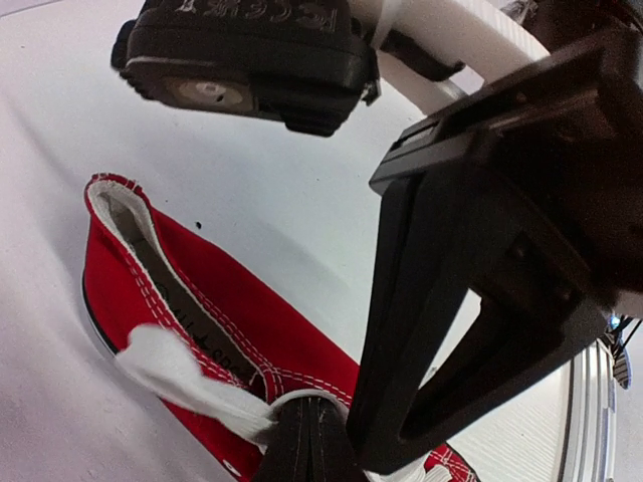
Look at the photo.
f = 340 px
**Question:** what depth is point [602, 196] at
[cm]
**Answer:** 5.3 cm

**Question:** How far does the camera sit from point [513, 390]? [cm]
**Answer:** 7.4 cm

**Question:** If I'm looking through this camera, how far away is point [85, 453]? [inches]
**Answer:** 3.9 in

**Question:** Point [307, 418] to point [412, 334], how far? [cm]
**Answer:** 3.5 cm

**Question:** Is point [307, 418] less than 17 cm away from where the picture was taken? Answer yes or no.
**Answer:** yes

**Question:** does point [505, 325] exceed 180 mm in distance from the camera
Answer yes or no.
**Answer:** no

